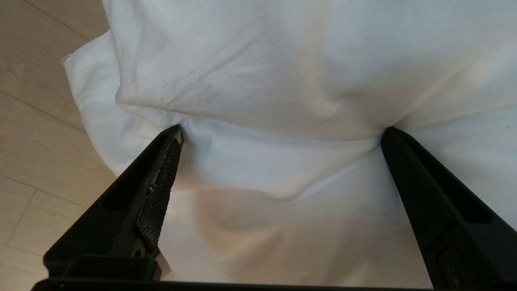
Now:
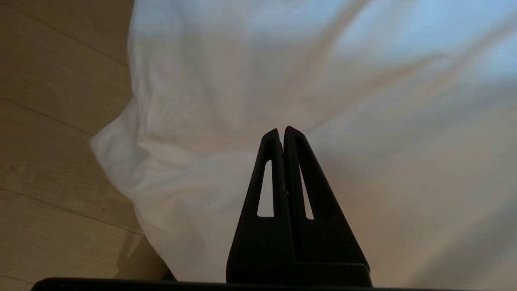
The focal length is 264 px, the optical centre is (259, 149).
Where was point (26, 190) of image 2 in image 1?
[26, 95]
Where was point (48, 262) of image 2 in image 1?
[53, 173]
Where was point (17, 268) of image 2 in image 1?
[24, 173]
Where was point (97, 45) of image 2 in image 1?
out of view
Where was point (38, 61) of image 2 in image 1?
out of view
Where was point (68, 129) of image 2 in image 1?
[71, 31]
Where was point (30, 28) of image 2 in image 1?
out of view
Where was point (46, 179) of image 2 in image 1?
[48, 87]
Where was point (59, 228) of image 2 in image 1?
[64, 141]
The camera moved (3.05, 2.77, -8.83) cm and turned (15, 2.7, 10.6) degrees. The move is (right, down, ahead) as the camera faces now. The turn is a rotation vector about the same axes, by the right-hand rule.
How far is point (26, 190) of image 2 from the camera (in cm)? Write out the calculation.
Match in image 1: (26, 95)
Lens distortion: small
Without the rotation = (26, 95) rotated by (-15, -2.7, -10.6) degrees = (3, 211)
Parallax in x = 3 - 26 = -23 px
Pixels from centre = 3 - 259 = -256 px
Depth = (focal length * move right - pixels from centre * move ahead) / parallax = (264 * 3.05 - (-256) * (-8.83)) / (-23) = (805.2 - 2260.48) / (-23) = -1455.28 / (-23) = 63.3 cm
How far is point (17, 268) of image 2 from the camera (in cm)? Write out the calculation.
Match in image 1: (24, 173)
Lens distortion: small
Without the rotation = (24, 173) rotated by (-15, -2.7, -10.6) degrees = (-5, 300)
Parallax in y = 300 - 268 = 32 px
Pixels from centre = 300 - 149 = 151 px
Depth = (focal length * move down - pixels from centre * move ahead) / parallax = (264 * 2.77 - 151 * (-8.83)) / 32 = (731.28 - (-1333.33)) / 32 = 2064.61 / 32 = 64.5 cm
